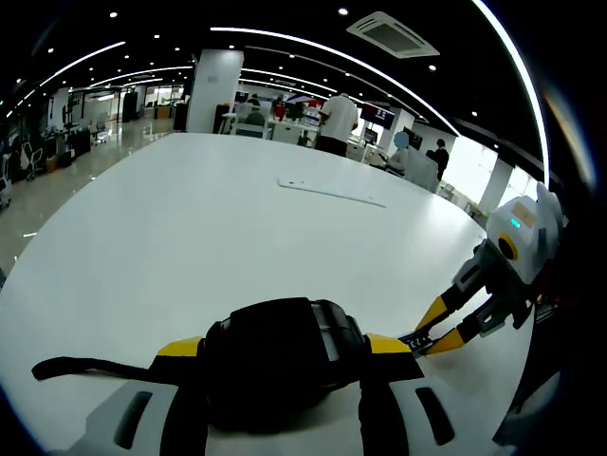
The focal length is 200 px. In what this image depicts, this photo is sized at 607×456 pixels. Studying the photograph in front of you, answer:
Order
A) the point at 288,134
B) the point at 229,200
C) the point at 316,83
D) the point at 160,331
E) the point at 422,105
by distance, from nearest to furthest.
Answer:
the point at 160,331 < the point at 229,200 < the point at 288,134 < the point at 422,105 < the point at 316,83

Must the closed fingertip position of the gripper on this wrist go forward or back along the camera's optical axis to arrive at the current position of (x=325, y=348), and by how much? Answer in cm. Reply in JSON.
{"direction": "back", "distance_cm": 5.0}

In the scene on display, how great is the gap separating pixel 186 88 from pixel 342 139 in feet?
16.41

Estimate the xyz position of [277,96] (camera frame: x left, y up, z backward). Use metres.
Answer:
(0.503, 4.714, -5.336)

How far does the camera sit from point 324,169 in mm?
653

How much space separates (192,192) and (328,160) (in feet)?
2.19

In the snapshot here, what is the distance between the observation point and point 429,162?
1.46m

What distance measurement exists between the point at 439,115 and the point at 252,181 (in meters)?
6.13

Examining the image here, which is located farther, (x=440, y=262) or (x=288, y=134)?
(x=288, y=134)

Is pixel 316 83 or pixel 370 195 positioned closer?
pixel 370 195

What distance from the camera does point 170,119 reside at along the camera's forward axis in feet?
13.87

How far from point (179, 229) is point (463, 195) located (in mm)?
5967

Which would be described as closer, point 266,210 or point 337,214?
point 266,210

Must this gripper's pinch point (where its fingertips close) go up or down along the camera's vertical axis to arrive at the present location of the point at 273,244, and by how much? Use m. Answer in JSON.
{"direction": "up", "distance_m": 0.055}

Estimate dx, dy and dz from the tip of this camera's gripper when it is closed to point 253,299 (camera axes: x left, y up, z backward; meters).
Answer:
(0.040, 0.005, -0.063)

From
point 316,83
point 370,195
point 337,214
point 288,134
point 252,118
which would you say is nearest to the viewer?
point 337,214

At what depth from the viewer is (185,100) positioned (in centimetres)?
406.6

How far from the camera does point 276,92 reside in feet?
17.62

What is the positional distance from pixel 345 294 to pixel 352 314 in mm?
29

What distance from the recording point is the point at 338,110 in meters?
2.27

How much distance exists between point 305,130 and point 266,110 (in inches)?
31.11

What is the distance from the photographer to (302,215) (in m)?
0.33

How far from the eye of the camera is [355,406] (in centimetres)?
11.3

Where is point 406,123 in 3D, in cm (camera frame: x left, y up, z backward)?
(-371.6, 387.6, -500.7)

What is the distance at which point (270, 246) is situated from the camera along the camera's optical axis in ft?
0.81

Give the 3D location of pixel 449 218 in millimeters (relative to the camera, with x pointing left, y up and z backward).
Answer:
(-740, 112, -743)

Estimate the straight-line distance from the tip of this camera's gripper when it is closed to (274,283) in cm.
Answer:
9.0
